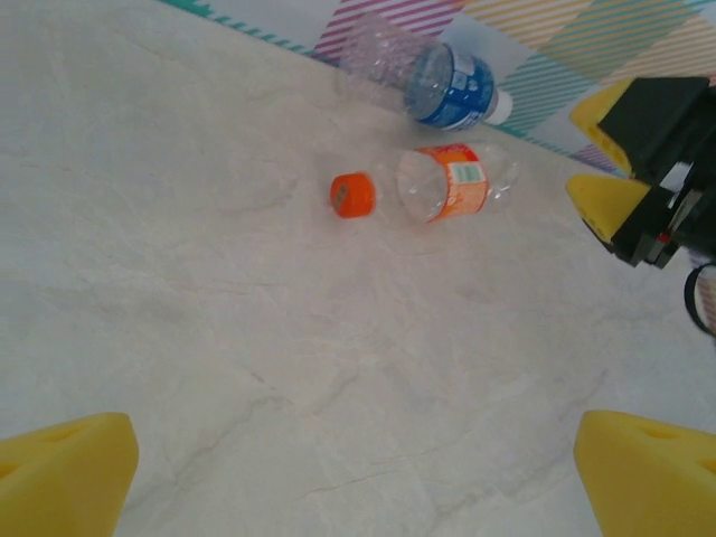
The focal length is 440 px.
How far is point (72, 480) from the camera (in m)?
0.073
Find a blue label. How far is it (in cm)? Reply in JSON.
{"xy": [465, 101], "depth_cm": 35.5}
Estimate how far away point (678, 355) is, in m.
0.503
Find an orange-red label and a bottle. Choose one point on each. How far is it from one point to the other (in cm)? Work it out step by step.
Orange-red label: at (468, 185), depth ~ 31.9 cm
Bottle: at (426, 184), depth ~ 30.9 cm
Gap across the image ~ 3.2 cm
Depth gap = 31.9 - 30.9 = 1.0 cm
Total distance = sqrt(gap across the image**2 + depth gap**2) = sqrt(3.2**2 + 1.0**2) = 3.4 cm
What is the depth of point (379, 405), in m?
0.297
